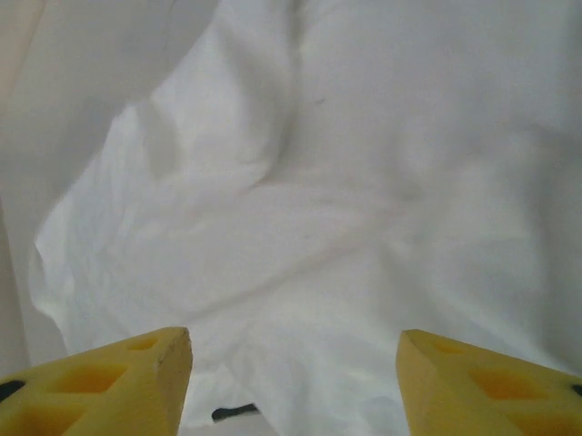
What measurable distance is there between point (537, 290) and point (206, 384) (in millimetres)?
266

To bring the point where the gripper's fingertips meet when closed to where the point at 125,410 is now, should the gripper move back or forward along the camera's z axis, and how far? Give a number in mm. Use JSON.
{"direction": "back", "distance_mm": 33}

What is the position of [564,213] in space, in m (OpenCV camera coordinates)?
(0.117, -0.002, 0.150)

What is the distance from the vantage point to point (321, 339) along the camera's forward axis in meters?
0.232

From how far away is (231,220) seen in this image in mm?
280

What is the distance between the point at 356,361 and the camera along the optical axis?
217mm

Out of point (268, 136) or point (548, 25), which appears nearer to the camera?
point (548, 25)

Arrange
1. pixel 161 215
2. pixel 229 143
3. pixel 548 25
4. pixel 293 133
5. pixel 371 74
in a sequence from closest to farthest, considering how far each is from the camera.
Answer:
pixel 548 25 < pixel 371 74 < pixel 293 133 < pixel 229 143 < pixel 161 215

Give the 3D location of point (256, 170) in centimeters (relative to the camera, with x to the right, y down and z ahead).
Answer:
(-2.4, -3.5, 26.1)

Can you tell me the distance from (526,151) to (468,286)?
0.224ft

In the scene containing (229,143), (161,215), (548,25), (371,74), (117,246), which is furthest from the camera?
(117,246)

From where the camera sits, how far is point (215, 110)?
28.6 centimetres

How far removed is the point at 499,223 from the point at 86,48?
477 mm

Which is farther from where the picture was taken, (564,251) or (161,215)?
(161,215)

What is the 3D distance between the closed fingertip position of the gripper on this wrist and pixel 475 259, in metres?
0.119

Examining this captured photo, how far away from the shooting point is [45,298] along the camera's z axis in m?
0.576

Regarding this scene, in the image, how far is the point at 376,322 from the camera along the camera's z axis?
20.7 centimetres

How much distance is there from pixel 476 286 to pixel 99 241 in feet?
1.354

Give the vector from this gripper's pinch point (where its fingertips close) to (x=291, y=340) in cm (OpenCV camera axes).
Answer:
(0.0, 5.1, 15.4)

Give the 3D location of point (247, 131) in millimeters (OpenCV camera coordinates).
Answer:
(-31, -64, 265)

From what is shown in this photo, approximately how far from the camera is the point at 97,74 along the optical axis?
41.3 centimetres

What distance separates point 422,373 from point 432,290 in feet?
0.383

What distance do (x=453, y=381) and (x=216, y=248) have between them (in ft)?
0.800

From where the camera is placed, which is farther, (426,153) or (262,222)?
(262,222)

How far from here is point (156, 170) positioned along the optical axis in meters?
0.344

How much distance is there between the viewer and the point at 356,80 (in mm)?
207

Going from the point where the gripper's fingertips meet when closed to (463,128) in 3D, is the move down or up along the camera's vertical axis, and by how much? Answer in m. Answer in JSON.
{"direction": "up", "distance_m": 0.077}
